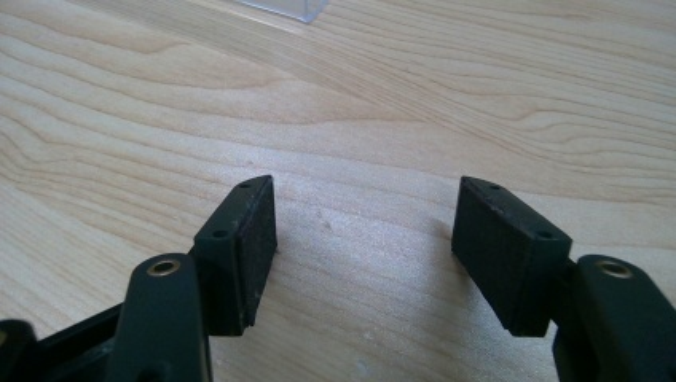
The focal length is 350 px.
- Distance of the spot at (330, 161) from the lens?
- 123 mm
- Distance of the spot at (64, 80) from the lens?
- 142 mm
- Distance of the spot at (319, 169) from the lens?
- 122 mm
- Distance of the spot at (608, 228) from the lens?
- 112 mm
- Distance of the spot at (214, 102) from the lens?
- 136 mm
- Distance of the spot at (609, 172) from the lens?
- 123 mm
